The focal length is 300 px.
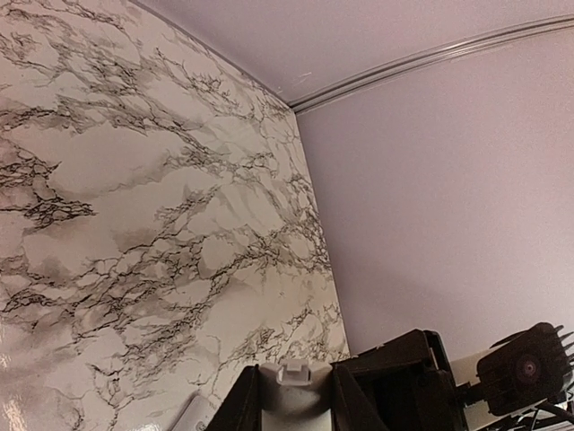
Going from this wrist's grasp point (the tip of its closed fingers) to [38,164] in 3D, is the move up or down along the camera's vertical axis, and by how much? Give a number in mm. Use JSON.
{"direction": "up", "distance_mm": 101}

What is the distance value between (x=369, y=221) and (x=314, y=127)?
299 mm

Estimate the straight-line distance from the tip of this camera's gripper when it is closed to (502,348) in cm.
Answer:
10.7

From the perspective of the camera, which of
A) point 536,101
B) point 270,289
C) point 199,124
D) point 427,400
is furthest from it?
point 536,101

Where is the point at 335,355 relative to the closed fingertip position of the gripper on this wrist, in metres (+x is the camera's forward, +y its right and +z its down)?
(0.522, 0.093, 0.237)

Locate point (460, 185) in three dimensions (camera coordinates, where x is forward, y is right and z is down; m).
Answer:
(0.628, 0.390, -0.085)

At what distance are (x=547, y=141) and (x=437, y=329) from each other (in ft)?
1.736

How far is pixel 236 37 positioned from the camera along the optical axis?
499 millimetres

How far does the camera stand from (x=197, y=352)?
29.9 cm

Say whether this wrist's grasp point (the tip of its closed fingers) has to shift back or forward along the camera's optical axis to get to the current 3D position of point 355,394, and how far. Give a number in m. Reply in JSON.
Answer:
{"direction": "back", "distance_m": 0.021}

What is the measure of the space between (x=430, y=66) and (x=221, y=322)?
75.8cm

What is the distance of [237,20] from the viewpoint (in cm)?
45.5

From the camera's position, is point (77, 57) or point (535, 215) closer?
point (77, 57)

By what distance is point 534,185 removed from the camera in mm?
543

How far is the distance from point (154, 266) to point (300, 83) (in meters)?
0.600

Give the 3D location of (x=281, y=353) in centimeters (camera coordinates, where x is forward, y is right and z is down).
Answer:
(43.7, -1.8, 20.2)

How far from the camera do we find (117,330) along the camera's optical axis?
226 mm

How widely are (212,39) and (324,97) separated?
37.2 cm

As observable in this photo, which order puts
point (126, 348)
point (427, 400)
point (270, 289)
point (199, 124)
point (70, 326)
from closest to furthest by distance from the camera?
point (427, 400) → point (70, 326) → point (126, 348) → point (199, 124) → point (270, 289)

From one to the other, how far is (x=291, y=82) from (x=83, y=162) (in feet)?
1.889

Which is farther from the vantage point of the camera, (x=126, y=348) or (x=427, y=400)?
(x=126, y=348)

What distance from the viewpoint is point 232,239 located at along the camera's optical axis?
41.2 cm

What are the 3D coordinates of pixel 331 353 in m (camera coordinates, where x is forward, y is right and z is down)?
(0.595, 0.082, 0.276)

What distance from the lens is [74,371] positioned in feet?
0.580

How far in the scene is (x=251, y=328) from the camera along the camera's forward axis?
0.394 m

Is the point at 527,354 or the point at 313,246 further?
the point at 313,246

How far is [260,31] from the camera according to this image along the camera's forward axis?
500mm
